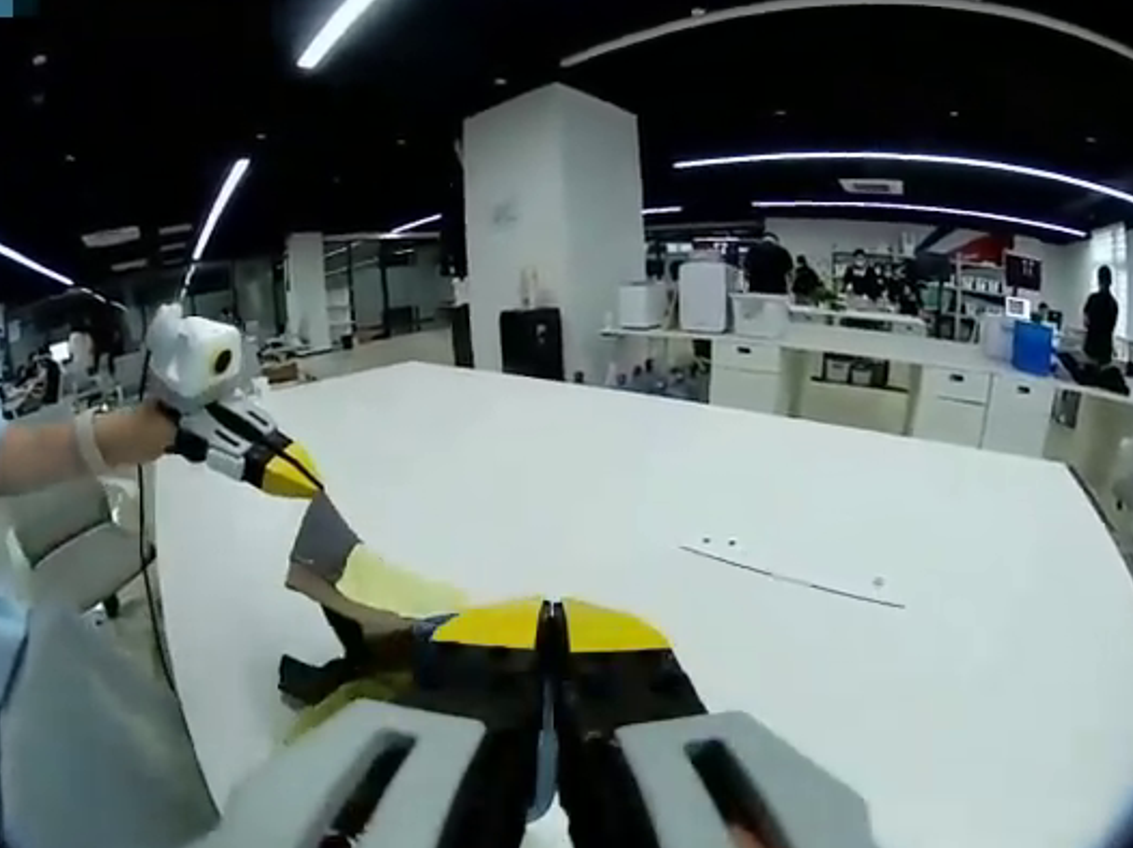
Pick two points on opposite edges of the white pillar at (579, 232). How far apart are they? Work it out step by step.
True size: about 137.1 cm
Opposite edges: (466, 236), (643, 231)
Size in the image = sqrt((643 - 466)^2 + (236 - 231)^2) = 177 px
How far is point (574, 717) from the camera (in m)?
0.058
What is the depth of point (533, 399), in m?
1.290
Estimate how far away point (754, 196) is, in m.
5.422
